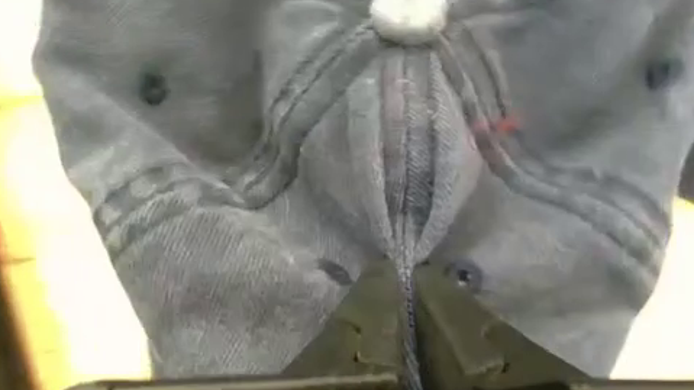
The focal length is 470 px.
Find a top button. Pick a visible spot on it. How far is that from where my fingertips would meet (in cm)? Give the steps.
Where the fingertips would meet: at (408, 281), depth ≈ 11.0 cm
Top button: at (412, 9), depth ≈ 12.3 cm
Forward = object depth - fingertip depth = 12.3 - 11.0 = 1.3 cm
Right of the fingertips ≈ 0.2 cm
Down from the fingertips ≈ -6.9 cm
Straight-line distance = √(forward² + right² + down²) = √(1.3² + 0.2² + (-6.9)²) = 7.0 cm
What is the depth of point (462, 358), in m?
0.064
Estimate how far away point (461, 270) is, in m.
0.112
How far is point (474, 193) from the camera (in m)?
0.120
